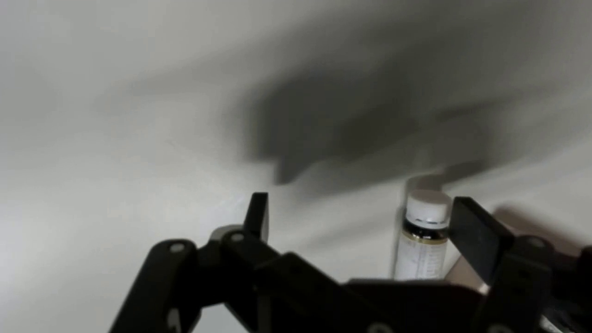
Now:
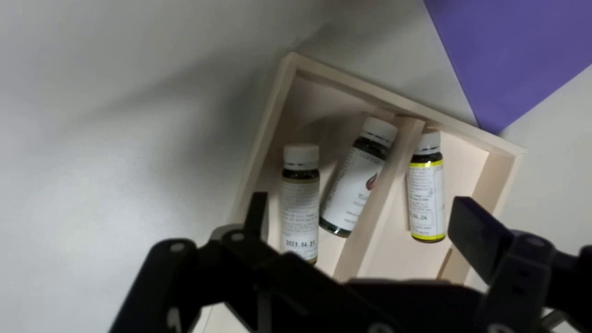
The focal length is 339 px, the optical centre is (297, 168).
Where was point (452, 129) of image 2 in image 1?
out of view
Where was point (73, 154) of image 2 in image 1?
hidden
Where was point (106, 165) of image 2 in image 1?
hidden
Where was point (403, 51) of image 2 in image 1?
out of view
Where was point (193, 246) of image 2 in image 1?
on the gripper
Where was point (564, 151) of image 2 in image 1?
out of view
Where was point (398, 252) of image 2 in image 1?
out of view
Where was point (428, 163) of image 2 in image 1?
out of view
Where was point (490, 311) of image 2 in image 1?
on the gripper
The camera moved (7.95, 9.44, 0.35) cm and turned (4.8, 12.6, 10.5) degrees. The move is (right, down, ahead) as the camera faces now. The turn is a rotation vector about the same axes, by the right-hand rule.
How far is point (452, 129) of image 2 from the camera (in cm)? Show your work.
In image 1: out of view, so can't triangulate
Estimated depth ≈ 22.8 cm
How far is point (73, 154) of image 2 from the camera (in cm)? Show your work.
In image 1: hidden, so can't triangulate
Estimated depth ≈ 19.0 cm
